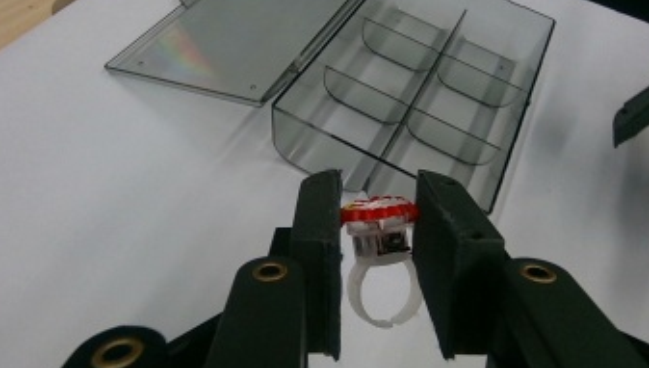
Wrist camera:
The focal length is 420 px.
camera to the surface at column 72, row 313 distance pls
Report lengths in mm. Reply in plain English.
About 199 millimetres from the camera.
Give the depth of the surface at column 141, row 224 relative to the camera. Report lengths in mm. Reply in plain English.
The surface at column 141, row 224 sits about 224 millimetres away.
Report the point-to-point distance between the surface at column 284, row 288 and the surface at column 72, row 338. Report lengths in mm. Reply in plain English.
About 174 millimetres apart.
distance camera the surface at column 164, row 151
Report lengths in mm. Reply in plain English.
Roughly 248 millimetres.
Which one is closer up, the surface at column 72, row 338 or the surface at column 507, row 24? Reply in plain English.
The surface at column 72, row 338, I think.
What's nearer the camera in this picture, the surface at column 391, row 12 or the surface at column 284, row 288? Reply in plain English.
The surface at column 284, row 288 is the nearer one.
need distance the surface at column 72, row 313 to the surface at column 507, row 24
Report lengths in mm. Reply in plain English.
I'd say 327 millimetres.
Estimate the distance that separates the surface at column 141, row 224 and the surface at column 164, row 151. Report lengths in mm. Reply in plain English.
47 millimetres or so.
